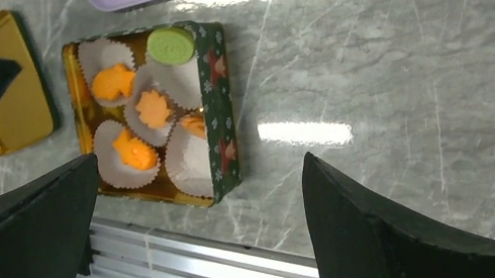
If you slide a sheet of paper up over the printed photo from its bottom edge, which of the paper cup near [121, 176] or the green cookie near [171, 47] gets hidden first?
the paper cup
If a crop mistakenly cut the paper cup out of the photo, which half was removed, right or left?
left
